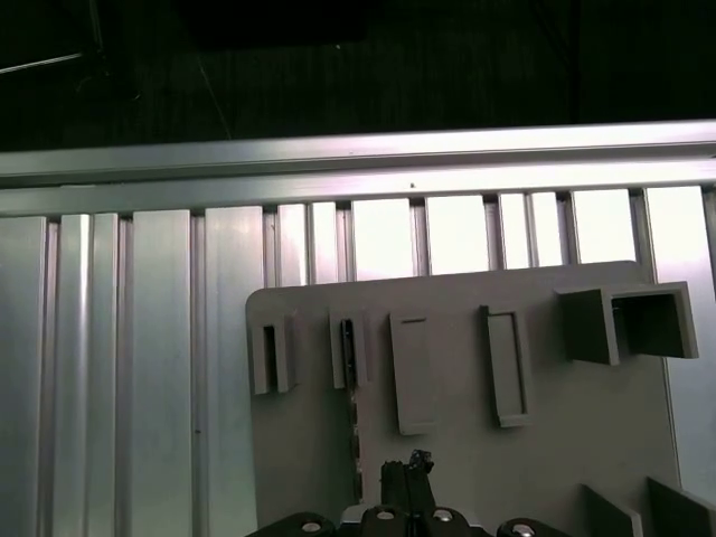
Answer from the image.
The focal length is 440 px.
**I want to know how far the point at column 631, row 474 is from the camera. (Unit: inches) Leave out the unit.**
9

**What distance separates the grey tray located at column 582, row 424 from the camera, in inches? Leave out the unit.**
9

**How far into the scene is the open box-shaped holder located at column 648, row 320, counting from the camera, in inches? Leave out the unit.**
8

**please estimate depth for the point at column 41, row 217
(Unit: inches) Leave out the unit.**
9

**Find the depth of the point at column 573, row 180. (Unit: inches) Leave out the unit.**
9

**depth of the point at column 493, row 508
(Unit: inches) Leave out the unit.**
9

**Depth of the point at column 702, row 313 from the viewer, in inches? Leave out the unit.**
9

